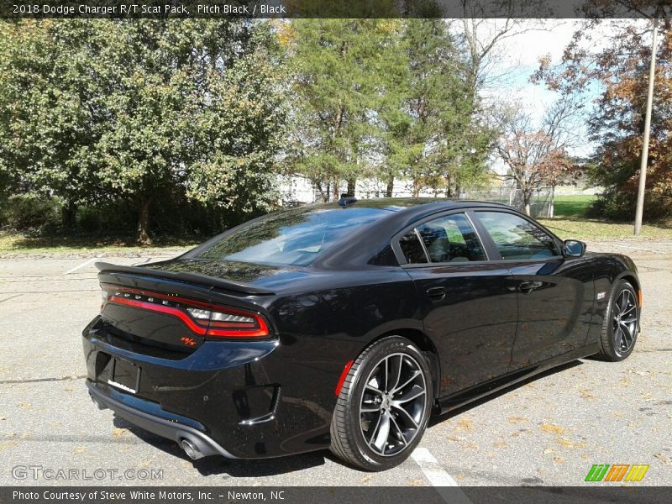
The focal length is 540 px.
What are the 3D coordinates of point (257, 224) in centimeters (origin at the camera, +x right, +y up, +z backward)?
(-59, 21, -408)

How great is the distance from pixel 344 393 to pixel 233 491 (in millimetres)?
773

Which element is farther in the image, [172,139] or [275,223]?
[172,139]

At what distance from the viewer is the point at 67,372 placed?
4.80m

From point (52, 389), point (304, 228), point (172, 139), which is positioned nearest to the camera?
point (304, 228)

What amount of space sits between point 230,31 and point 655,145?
21.2 meters

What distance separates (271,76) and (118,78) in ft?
15.7

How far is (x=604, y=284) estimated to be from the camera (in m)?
4.69

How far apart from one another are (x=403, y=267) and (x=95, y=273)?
984cm

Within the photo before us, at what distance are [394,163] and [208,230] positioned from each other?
9145mm

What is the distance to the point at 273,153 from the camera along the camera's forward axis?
18.8m

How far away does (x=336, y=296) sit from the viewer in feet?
9.31

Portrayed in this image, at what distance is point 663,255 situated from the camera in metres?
14.4

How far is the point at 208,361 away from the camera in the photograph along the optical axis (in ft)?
8.48

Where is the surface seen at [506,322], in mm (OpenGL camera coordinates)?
(1168, -485, -3707)

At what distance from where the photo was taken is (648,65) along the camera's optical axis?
2814 centimetres

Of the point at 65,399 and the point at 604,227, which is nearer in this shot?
the point at 65,399

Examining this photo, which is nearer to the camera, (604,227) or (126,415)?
(126,415)

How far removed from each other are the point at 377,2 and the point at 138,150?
14481mm

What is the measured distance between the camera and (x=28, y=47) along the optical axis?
1543 centimetres

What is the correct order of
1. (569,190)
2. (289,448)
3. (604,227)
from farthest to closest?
(569,190), (604,227), (289,448)

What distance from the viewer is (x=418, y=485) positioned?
2.89 meters

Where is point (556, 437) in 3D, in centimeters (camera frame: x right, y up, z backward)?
(142, -119, -350)
